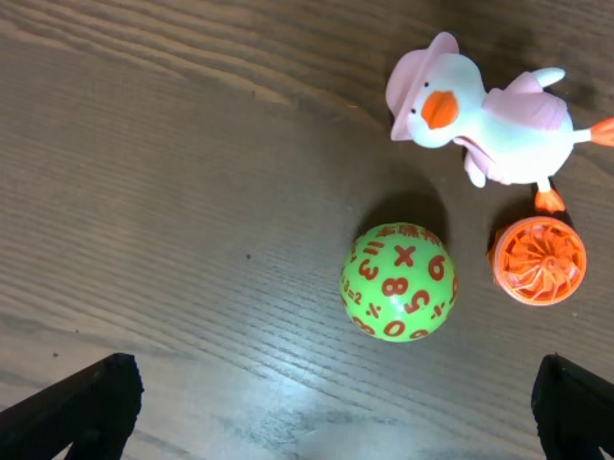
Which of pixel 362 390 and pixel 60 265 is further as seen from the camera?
pixel 60 265

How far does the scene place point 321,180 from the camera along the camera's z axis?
0.893 ft

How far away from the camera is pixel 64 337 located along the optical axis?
302mm

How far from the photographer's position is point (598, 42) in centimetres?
24.5

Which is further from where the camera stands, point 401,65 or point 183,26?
point 183,26

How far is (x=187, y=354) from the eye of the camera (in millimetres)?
290

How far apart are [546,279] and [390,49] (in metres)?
0.170

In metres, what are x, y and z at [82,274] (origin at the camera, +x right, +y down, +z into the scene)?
(-0.157, 0.031, 0.298)

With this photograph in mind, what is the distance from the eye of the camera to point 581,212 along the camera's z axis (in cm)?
25.0

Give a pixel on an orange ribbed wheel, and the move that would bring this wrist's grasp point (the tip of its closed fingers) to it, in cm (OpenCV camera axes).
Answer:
[536, 260], offset (12.7, -1.7, 13.5)

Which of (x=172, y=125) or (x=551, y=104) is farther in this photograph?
(x=172, y=125)

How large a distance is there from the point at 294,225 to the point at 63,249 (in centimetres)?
16.6

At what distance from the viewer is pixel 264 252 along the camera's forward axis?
0.280 metres

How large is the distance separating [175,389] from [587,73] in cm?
34.0

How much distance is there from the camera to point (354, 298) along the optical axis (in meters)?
0.217

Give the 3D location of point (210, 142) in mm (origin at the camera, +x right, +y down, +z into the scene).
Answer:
(-64, -59, 281)

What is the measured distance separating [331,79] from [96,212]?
185 mm

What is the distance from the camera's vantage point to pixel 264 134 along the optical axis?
0.906 feet
